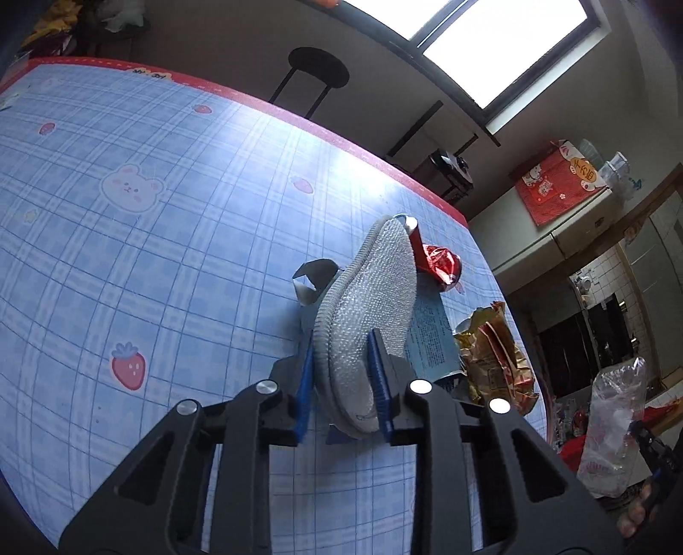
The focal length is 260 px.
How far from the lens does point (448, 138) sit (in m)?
1.242

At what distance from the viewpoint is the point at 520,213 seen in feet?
4.393

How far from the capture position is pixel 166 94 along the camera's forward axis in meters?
0.236

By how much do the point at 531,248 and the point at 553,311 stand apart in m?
1.999

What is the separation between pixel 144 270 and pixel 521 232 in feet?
5.656

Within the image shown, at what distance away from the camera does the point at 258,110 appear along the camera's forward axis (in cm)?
32.2

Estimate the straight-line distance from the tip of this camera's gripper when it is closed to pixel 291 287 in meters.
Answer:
0.097

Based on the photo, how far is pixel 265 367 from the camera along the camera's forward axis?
17.0 centimetres

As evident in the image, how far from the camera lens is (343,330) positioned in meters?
0.114

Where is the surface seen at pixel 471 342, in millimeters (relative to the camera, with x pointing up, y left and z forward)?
(-75, -142, 258)

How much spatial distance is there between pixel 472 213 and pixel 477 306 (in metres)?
1.692

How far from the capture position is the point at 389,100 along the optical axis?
1.038m

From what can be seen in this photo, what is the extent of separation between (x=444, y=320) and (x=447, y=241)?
21.7 centimetres

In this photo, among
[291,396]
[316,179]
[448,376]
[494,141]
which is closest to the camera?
[291,396]

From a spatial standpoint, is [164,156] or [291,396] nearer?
[291,396]

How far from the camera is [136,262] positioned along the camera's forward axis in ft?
0.482

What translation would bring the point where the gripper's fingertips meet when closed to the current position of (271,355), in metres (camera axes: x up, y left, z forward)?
(-0.023, 0.050, 0.046)

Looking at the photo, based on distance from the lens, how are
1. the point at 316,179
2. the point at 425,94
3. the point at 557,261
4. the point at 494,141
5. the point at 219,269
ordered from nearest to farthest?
the point at 219,269, the point at 316,179, the point at 425,94, the point at 494,141, the point at 557,261

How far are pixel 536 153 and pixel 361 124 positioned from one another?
3.766ft

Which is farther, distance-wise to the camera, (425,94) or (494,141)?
(494,141)

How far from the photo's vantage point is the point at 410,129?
3.910 feet

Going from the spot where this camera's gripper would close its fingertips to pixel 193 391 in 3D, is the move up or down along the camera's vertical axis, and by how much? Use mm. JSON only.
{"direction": "down", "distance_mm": 38}

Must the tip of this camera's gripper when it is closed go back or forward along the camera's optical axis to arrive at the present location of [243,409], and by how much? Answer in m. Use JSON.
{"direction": "back", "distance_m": 0.065}

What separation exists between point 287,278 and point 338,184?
0.171m

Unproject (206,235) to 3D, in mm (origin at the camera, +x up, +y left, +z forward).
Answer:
(31, 110, 191)

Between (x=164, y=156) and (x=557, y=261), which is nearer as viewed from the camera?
(x=164, y=156)

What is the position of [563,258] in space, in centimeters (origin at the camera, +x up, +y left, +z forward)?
(10.9, -154.3, 134.8)
